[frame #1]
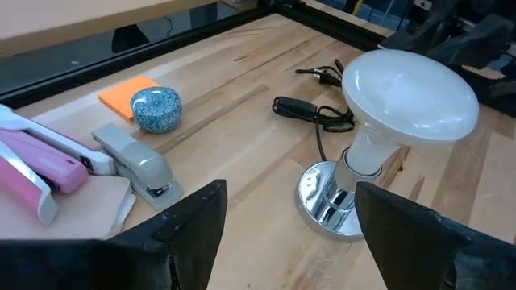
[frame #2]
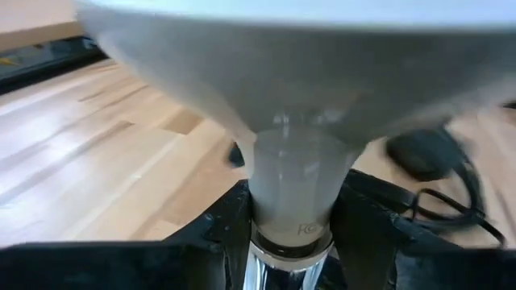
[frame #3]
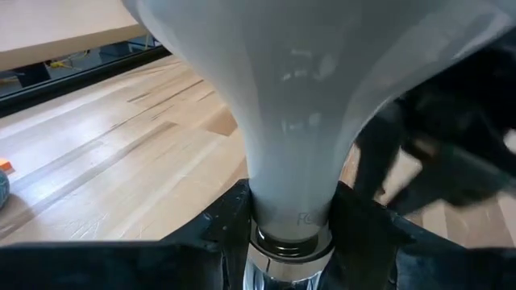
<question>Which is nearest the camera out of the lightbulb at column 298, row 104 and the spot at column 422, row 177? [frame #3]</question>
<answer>the lightbulb at column 298, row 104</answer>
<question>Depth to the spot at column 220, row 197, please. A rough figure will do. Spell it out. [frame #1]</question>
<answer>ten centimetres</answer>
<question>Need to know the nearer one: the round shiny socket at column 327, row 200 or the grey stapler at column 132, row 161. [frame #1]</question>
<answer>the grey stapler</answer>
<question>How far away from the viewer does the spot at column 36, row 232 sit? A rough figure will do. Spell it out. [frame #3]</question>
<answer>nineteen centimetres</answer>
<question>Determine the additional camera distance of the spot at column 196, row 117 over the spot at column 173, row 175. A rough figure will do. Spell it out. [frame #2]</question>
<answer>eight centimetres</answer>
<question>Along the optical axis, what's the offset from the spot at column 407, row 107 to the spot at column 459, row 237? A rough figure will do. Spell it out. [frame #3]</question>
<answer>six centimetres</answer>
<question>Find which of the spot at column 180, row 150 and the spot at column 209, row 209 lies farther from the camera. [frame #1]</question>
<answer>the spot at column 180, row 150</answer>
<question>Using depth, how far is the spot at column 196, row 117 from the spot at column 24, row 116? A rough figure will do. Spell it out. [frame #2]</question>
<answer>twenty centimetres</answer>
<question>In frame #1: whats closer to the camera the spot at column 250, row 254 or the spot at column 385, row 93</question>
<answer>the spot at column 385, row 93</answer>
